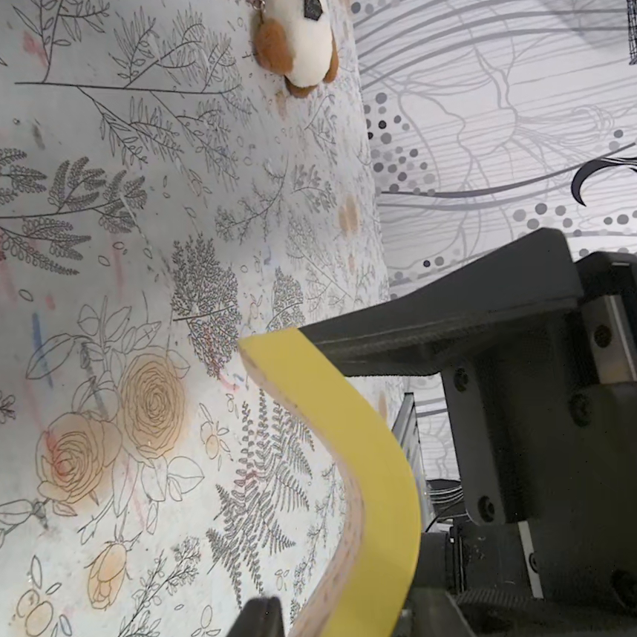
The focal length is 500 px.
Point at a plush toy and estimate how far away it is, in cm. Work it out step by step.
Pixel: (295, 44)
Endpoints: (261, 18), (326, 10)
Span in the image = √((326 - 261)² + (18 - 10)²) = 65 px
Actual span ≈ 4.4 cm
Depth = focal length × actual span / span in the image = 500 × 4.4 / 65 = 33.8 cm
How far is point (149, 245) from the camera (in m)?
0.204
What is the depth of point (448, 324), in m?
0.123
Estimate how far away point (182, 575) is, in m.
0.204
